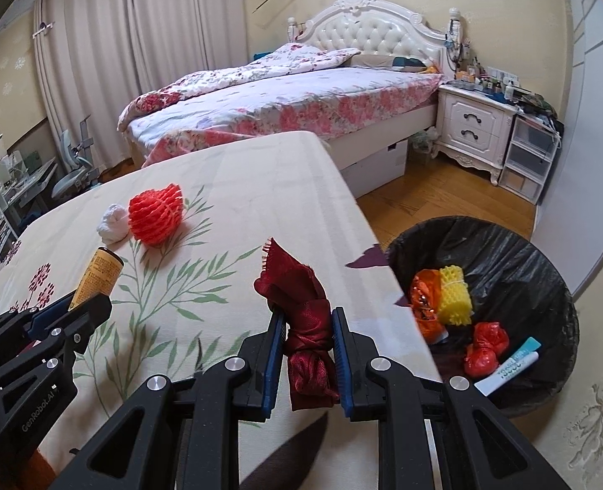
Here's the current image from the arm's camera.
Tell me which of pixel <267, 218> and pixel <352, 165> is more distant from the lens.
pixel <352, 165>

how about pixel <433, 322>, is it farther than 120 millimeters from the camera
yes

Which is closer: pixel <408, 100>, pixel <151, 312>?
pixel <151, 312>

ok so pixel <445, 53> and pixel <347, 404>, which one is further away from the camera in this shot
pixel <445, 53>

